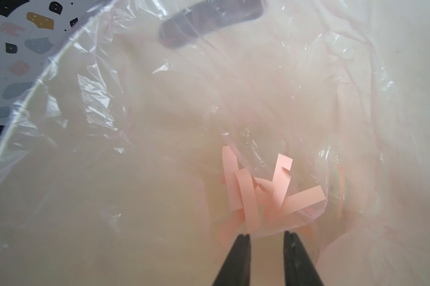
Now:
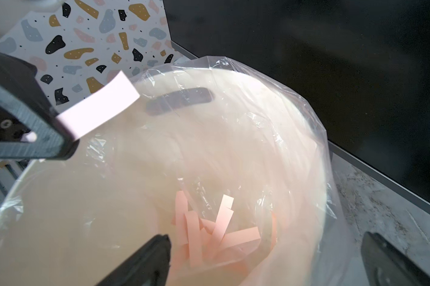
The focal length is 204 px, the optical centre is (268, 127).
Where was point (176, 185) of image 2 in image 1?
[221, 140]
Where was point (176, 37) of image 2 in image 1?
out of view
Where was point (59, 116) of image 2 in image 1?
moved
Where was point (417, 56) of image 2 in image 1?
out of view
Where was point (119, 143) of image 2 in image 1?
[133, 97]
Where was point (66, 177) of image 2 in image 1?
[64, 160]
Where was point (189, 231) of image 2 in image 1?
[242, 193]
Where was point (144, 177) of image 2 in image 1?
[180, 135]
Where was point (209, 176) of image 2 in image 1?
[260, 128]
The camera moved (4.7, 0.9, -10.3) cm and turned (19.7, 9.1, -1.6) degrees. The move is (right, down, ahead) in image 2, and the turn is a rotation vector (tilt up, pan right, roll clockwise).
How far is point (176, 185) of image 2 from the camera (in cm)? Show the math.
Same point in image 1: (221, 140)
Lens distortion: small, but non-square pixels can throw off triangulation
Estimated depth ≈ 31.8 cm
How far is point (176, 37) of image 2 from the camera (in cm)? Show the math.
Same point in image 1: out of view, so can't triangulate
Estimated depth ≈ 43.5 cm
